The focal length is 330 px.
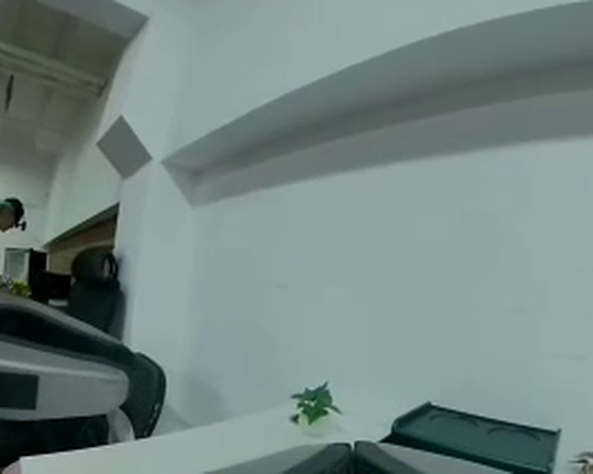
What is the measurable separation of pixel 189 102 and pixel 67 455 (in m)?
1.137

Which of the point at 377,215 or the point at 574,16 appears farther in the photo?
the point at 377,215

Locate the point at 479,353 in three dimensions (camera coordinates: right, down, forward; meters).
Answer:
(0.317, 0.201, 0.502)

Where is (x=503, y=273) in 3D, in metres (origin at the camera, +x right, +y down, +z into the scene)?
(0.354, 0.057, 0.501)

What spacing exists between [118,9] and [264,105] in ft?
3.667

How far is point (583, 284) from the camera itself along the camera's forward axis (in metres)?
0.403

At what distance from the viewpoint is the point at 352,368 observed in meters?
0.688

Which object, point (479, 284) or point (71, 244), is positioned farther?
point (71, 244)

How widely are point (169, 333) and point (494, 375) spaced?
114.3 centimetres

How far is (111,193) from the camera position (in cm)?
196.3

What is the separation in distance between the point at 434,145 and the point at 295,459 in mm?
679

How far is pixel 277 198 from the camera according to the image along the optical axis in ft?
3.201

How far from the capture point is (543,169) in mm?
482

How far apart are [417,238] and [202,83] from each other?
0.949 metres

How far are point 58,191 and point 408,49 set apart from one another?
538.2cm

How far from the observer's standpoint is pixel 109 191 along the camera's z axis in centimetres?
202.7

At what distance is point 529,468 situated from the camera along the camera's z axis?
29.1cm

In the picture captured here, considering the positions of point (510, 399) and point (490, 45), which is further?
point (490, 45)

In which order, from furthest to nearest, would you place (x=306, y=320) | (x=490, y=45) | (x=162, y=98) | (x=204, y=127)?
1. (x=162, y=98)
2. (x=204, y=127)
3. (x=306, y=320)
4. (x=490, y=45)

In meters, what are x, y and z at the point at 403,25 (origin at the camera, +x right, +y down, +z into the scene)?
(0.187, -0.402, 0.559)

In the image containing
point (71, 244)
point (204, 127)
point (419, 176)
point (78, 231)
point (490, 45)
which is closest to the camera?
point (490, 45)

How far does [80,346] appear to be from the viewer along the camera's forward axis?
180 millimetres

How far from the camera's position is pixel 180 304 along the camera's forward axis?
1283mm
